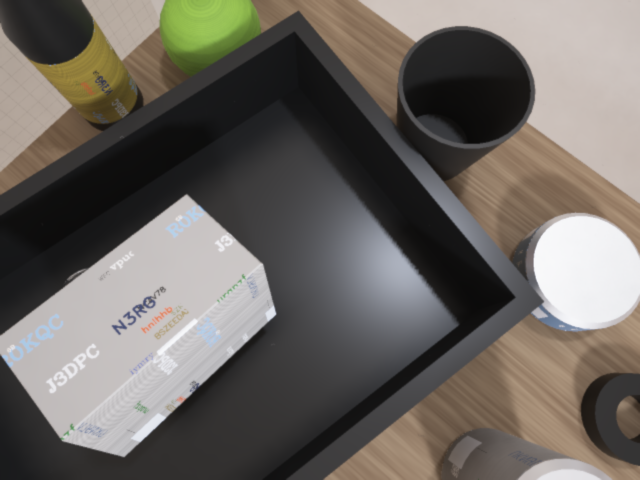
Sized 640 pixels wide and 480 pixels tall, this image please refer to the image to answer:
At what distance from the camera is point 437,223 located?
0.34 m

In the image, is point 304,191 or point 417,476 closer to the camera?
point 417,476

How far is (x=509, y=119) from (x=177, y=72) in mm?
276

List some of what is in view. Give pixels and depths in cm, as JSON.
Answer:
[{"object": "box", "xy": [139, 329], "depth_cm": 24.3}]

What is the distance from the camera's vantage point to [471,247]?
0.31 m

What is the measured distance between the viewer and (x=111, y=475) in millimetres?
340

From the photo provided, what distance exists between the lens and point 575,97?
1463 mm

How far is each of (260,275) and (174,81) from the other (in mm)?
237

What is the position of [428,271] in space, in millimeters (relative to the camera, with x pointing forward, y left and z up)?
(377, -84, -24)

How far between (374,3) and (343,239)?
1.39 metres

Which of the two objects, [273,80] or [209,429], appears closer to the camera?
[209,429]

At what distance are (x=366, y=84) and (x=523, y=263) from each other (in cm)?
19.7

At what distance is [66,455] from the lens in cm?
34.3

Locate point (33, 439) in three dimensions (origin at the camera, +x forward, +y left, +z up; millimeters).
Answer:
(346, 204, -142)

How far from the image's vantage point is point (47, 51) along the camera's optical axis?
0.30m

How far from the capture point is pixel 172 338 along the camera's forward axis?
240 millimetres

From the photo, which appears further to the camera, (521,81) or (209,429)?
(209,429)

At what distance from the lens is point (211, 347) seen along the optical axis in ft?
0.92
